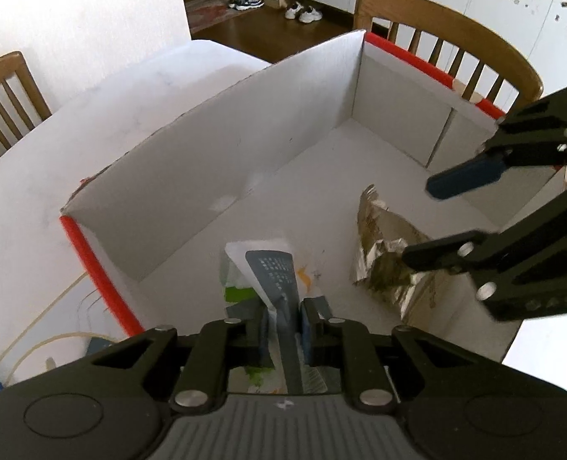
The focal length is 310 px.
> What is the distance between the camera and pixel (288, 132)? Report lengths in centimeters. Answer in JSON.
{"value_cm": 26.4}
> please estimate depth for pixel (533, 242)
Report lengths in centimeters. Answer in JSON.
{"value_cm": 9.2}
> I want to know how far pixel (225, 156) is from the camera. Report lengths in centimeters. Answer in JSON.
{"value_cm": 22.5}
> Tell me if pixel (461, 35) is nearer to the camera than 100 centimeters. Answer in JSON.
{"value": true}
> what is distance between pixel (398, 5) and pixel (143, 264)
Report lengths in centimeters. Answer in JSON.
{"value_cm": 70.0}
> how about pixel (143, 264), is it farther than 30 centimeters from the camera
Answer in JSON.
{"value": false}
